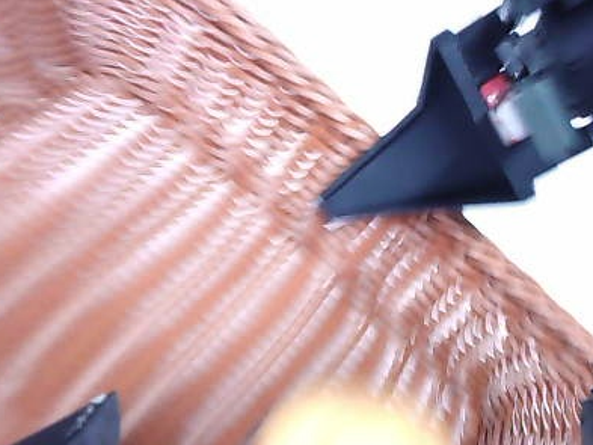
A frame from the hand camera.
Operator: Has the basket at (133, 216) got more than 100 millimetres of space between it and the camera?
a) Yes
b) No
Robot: a
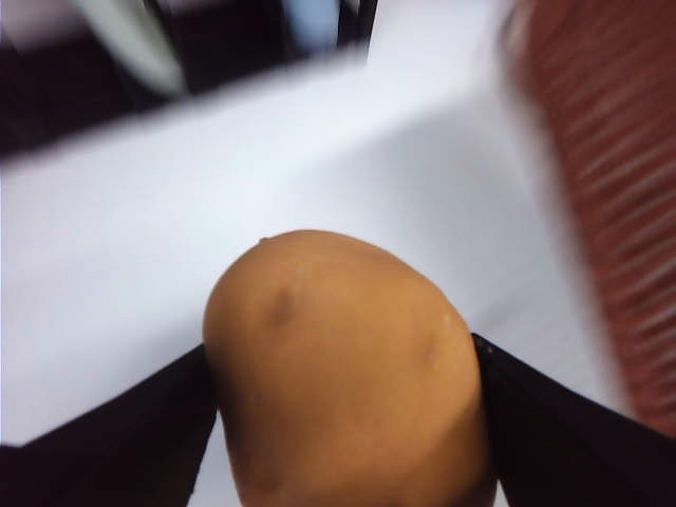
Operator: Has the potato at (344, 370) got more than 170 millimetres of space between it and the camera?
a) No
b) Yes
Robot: a
